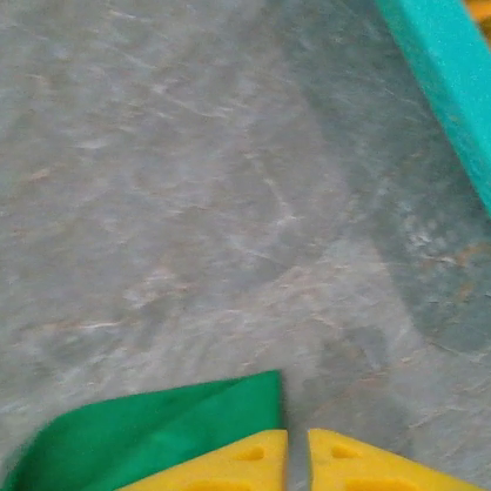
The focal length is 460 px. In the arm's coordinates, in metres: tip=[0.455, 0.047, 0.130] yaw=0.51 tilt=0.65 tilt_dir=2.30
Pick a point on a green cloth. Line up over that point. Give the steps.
Green cloth: pixel (101, 446)
Going straight down, the gripper lands at: (337, 403)
Offset right in the picture ~ -0.107 m
Offset up in the picture ~ -0.021 m
Picture right, in the arm's axes = (cos(yaw), sin(yaw)) = (cos(0.51), sin(0.51)) = (0.873, 0.488)
Picture up, in the arm's axes = (-sin(yaw), cos(yaw)) = (-0.488, 0.873)
Move = offset right * picture right + offset up * picture up = -0.107 * (0.873, 0.488) + (-0.021) * (-0.488, 0.873) = (-0.083, -0.071) m
Target = tip + move = (0.455, 0.047) + (-0.083, -0.071) = (0.372, -0.024) m
Length of the move = sqrt((-0.083)**2 + (-0.071)**2) = 0.109 m
Lined up to begin with (within 0.02 m)? 0.109 >= 0.02, so no
